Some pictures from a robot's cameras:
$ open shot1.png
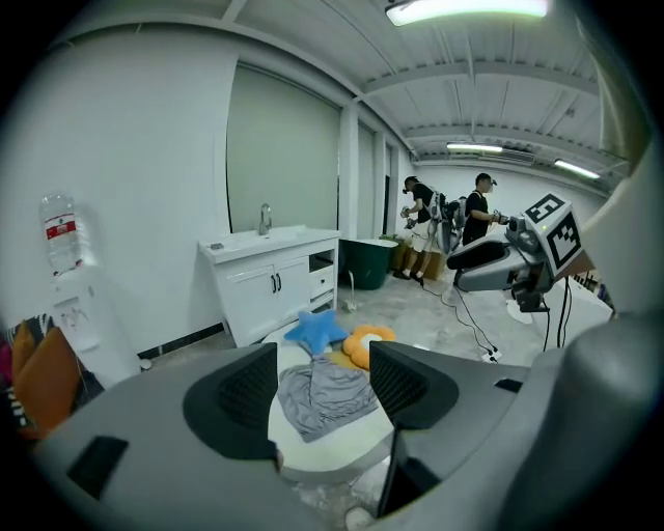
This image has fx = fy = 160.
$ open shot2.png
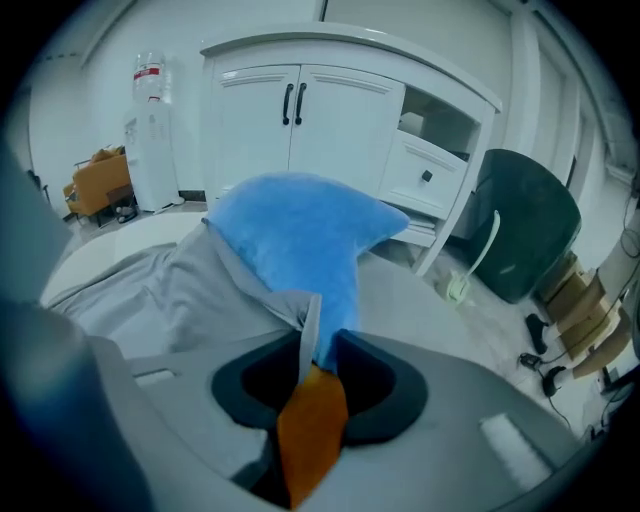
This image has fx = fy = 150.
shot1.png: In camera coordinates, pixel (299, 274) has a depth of 1.09 meters.
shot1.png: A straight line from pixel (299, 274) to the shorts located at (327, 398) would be 0.76 meters long.
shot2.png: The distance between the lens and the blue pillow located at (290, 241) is 0.13 meters.
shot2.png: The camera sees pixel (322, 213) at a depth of 0.14 meters.
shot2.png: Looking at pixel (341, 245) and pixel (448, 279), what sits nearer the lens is pixel (341, 245).
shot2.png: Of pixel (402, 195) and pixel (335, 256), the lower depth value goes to pixel (335, 256).
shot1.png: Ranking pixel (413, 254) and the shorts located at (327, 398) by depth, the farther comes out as pixel (413, 254).
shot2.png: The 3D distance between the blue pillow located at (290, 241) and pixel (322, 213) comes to 0.04 meters.
